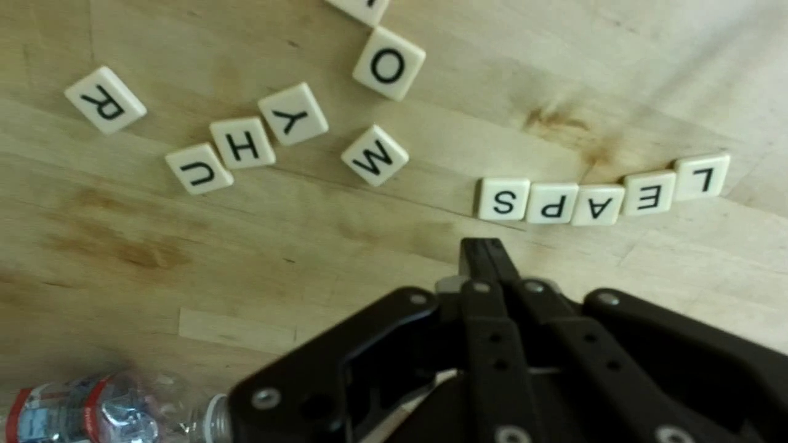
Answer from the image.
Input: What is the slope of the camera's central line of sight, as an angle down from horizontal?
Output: around 52 deg
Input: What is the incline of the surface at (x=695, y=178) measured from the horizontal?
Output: around 2 deg
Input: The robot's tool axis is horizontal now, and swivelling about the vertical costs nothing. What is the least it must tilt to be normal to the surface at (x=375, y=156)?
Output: around 88 deg
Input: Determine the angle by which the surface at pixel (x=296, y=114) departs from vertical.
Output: around 89 deg
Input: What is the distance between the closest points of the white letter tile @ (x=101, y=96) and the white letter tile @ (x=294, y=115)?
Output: around 4 centimetres
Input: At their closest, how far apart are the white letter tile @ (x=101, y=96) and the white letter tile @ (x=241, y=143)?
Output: around 2 centimetres
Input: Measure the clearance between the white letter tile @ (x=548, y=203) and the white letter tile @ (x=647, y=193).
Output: around 2 centimetres
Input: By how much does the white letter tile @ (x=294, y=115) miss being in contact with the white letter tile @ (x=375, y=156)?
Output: around 1 centimetre
